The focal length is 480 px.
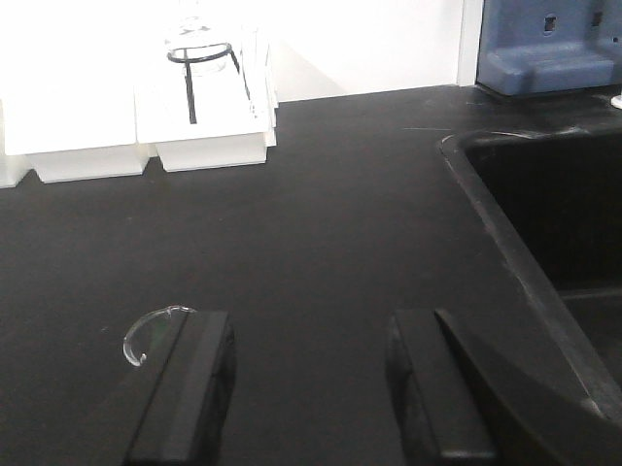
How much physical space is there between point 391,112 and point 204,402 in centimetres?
66.1

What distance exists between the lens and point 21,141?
0.571 meters

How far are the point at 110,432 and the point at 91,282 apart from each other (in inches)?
16.13

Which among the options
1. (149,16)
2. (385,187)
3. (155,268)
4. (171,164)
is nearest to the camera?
(155,268)

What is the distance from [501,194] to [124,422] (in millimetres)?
624

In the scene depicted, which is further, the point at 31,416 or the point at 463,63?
the point at 463,63

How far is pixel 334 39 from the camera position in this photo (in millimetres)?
731

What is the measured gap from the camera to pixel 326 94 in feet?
2.552

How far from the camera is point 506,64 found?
67.9 cm

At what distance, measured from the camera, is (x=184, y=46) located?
0.566 meters

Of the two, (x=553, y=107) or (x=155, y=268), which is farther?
(x=553, y=107)

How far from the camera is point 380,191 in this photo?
20.82 inches

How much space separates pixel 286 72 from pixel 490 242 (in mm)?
453

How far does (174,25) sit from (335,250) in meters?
0.347

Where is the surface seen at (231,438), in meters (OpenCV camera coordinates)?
(-0.050, 0.140, 0.305)

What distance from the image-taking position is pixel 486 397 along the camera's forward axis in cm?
8.2

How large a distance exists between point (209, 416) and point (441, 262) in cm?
36.2

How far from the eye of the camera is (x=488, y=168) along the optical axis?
0.611 m

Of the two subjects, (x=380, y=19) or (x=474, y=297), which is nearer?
(x=474, y=297)

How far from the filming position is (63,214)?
0.552 m

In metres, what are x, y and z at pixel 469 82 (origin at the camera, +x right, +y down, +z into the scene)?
(0.250, -0.214, 0.758)

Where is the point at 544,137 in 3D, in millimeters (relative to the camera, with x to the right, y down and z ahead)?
(289, -99, 596)

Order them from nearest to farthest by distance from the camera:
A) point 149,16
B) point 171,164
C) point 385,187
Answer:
point 385,187 → point 171,164 → point 149,16
